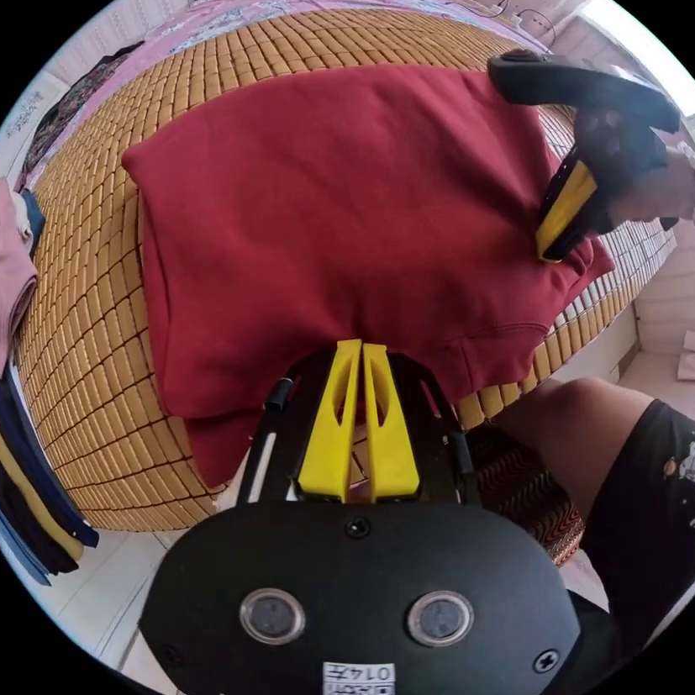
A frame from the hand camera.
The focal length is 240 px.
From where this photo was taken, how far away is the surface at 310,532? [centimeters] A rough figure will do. 5cm
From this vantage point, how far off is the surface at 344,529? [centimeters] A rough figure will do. 5cm
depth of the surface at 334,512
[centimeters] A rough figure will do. 5cm
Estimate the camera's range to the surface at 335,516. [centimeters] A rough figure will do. 5cm
